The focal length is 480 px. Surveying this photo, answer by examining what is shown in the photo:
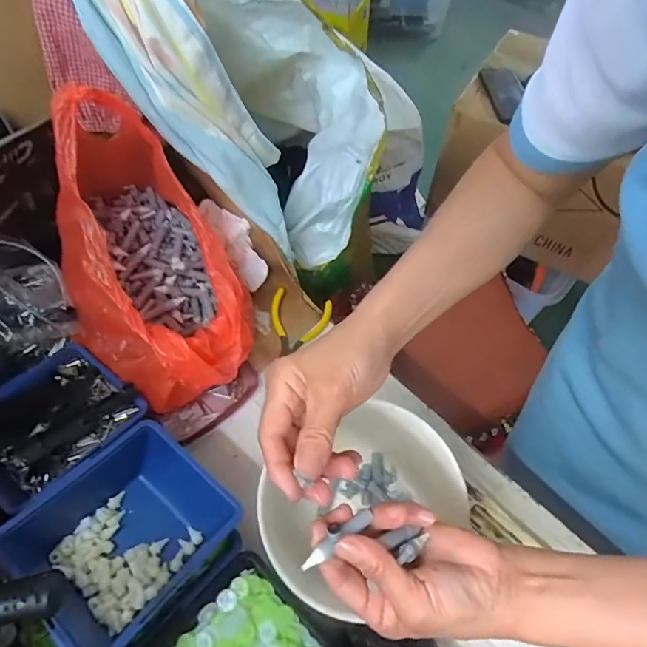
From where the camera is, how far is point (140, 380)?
0.478 m

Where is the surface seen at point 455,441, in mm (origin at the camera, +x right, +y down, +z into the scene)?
(138, 123, 503)

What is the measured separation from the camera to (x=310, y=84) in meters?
0.800

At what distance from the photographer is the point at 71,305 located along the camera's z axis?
20.34 inches

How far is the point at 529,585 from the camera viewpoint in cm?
27.1

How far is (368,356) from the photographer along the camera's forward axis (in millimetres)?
297

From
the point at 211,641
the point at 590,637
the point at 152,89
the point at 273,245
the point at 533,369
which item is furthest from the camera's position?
the point at 533,369

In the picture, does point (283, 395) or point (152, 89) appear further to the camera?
point (152, 89)

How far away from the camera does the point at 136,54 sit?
0.423 meters

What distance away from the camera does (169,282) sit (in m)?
0.531

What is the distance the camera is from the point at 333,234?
0.636 metres

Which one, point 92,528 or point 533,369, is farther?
point 533,369

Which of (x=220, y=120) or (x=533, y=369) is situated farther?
(x=533, y=369)

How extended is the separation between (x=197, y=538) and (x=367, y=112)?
54.4 centimetres

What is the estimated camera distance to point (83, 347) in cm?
50.1

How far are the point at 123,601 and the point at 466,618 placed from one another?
0.259 metres

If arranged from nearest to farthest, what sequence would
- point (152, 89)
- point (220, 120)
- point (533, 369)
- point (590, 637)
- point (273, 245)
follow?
point (590, 637) → point (152, 89) → point (220, 120) → point (273, 245) → point (533, 369)

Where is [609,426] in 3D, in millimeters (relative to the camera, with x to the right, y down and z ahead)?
(283, 101, 474)

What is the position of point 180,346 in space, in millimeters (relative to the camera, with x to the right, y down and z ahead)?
(-126, 20, 422)

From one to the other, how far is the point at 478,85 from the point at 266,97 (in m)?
0.428

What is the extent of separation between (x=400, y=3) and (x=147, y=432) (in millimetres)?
2275

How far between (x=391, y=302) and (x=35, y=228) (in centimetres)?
43.3

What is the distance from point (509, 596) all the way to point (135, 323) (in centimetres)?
34.4
